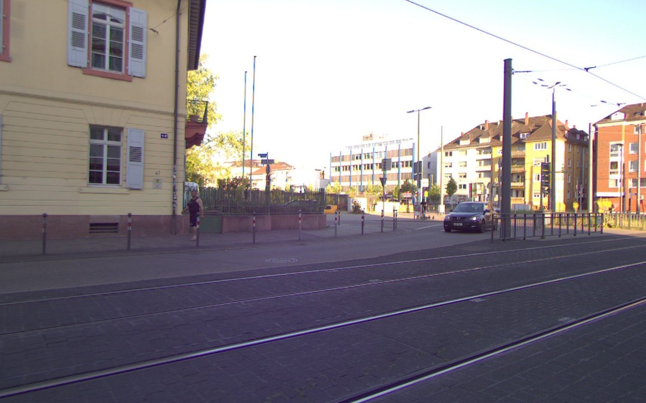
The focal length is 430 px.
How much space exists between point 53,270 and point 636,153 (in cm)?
9803

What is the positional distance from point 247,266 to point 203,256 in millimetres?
1951

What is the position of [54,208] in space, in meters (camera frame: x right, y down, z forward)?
(-8.63, 0.20, 13.25)

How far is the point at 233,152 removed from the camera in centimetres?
6312

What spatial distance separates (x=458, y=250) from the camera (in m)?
12.1

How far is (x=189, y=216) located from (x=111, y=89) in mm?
4942

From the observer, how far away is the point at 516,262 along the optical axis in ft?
32.8

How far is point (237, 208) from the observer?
1733cm

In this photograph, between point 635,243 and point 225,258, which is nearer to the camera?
point 225,258

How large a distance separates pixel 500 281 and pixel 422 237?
927cm

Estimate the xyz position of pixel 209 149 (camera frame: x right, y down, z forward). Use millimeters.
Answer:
(-16023, -7022, 59010)

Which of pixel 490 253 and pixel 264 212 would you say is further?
pixel 264 212

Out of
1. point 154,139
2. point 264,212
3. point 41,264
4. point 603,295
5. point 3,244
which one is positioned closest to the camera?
point 603,295

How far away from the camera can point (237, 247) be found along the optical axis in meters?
12.6

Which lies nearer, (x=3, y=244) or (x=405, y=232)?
(x=3, y=244)

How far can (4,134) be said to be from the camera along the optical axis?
40.8ft

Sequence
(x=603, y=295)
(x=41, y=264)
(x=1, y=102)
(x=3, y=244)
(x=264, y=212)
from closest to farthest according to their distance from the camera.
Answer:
(x=603, y=295), (x=41, y=264), (x=3, y=244), (x=1, y=102), (x=264, y=212)

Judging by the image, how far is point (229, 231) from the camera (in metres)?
16.4

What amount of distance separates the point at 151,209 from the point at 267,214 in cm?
472

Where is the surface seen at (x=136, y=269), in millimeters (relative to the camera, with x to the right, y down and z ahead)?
(-3725, 1296, 8322)

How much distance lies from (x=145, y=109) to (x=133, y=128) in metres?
0.82

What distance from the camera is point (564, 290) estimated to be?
6.97 m

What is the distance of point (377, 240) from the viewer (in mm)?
14977
